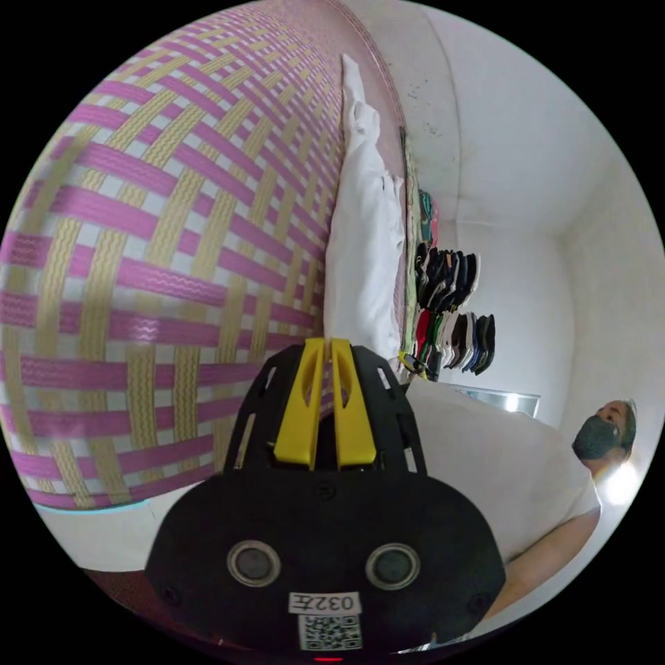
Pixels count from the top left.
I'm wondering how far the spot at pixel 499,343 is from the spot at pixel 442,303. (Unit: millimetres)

1495 millimetres

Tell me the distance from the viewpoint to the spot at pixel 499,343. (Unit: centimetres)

220.9 centimetres

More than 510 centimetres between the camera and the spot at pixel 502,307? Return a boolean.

false

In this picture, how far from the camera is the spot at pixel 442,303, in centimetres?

168.3 centimetres

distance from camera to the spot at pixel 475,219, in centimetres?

221.1 centimetres

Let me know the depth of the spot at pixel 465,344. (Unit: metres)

1.177 metres

